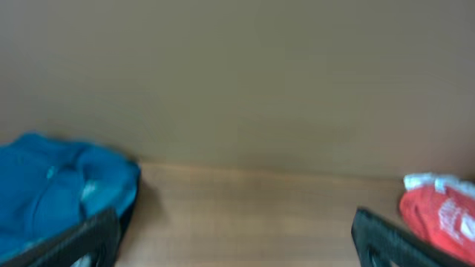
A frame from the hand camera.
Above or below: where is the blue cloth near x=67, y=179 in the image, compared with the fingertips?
above
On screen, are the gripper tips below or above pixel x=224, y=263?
above
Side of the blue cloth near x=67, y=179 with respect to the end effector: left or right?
left
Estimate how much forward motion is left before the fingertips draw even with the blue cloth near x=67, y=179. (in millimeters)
270 mm
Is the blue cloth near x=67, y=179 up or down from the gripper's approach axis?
down
